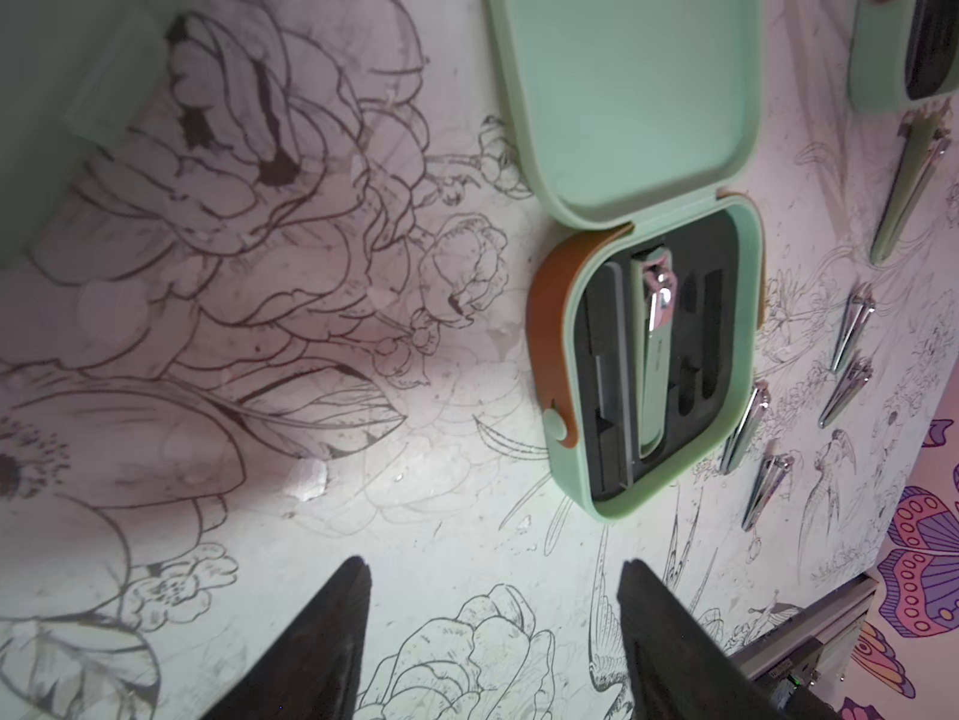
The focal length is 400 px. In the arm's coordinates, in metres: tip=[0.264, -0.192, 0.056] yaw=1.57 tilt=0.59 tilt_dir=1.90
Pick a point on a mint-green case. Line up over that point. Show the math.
Mint-green case: pixel (632, 83)
Going straight down, the gripper lands at: (422, 482)
Error right in the picture ≈ 0.073 m
Error up in the picture ≈ 0.116 m
Picture right, in the arm's axes = (cos(yaw), sin(yaw)) = (cos(1.57), sin(1.57)) = (0.001, 1.000)
Picture up, in the arm's axes = (-sin(yaw), cos(yaw)) = (-1.000, 0.001)
Move = error right × picture right + error up × picture up = 0.073 × (0.001, 1.000) + 0.116 × (-1.000, 0.001) = (-0.116, 0.073) m
New position = tip + move = (0.264, -0.192) + (-0.116, 0.073) = (0.148, -0.119) m
Distance to move = √((-0.116)² + 0.073²) = 0.137 m
Lined up already (within 0.02 m)? 0.137 ≥ 0.02, so no
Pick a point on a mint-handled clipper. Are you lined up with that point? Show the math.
Mint-handled clipper: pixel (656, 298)
Going straight down, the gripper lands at: (422, 482)
Error right in the picture ≈ 0.082 m
Error up in the picture ≈ 0.053 m
Picture right, in the arm's axes = (cos(yaw), sin(yaw)) = (cos(1.57), sin(1.57)) = (0.001, 1.000)
Picture up, in the arm's axes = (-sin(yaw), cos(yaw)) = (-1.000, 0.001)
Move = error right × picture right + error up × picture up = 0.082 × (0.001, 1.000) + 0.053 × (-1.000, 0.001) = (-0.053, 0.082) m
New position = tip + move = (0.264, -0.192) + (-0.053, 0.082) = (0.211, -0.110) m
Distance to move = √((-0.053)² + 0.082²) = 0.098 m
Lined up (within 0.02 m)? 0.098 ≥ 0.02, so no
